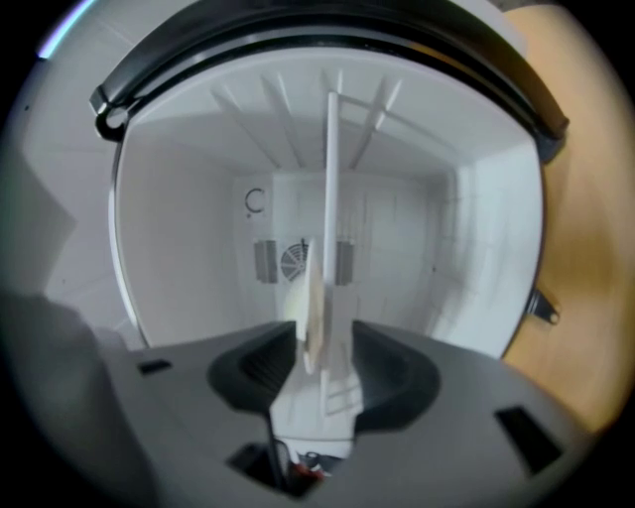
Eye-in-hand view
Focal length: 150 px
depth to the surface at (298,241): 27.5 centimetres
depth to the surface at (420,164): 17.6 centimetres
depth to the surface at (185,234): 15.4 centimetres
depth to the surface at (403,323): 29.7 centimetres
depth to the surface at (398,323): 29.8 centimetres
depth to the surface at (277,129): 12.1 centimetres
